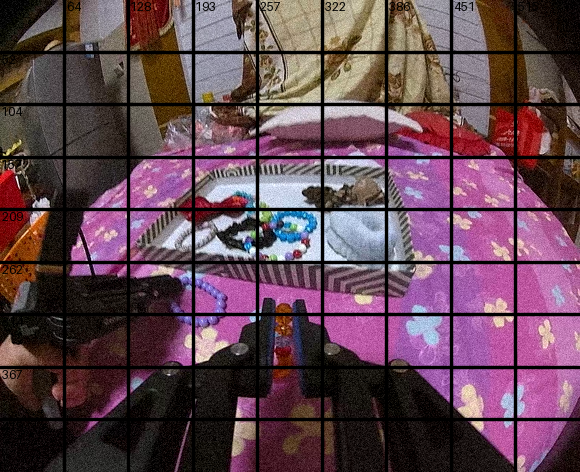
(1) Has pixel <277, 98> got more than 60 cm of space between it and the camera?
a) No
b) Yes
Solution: b
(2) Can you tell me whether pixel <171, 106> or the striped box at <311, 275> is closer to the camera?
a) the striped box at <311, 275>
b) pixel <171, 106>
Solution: a
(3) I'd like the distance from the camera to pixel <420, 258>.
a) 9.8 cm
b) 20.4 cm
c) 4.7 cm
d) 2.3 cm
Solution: b
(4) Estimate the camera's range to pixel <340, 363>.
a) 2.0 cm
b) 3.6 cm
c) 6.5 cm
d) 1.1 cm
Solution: c
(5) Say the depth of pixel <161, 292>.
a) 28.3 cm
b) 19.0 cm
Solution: b
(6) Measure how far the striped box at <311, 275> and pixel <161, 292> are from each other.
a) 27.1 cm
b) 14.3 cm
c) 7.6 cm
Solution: b
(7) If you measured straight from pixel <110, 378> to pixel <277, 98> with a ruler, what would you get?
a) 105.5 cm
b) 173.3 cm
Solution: a
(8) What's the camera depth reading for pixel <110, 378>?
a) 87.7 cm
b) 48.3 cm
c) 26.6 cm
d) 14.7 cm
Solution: d
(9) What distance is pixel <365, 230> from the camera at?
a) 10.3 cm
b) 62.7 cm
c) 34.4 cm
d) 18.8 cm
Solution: d
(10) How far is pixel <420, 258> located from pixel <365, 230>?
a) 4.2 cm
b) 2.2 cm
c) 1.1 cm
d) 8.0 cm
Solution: d
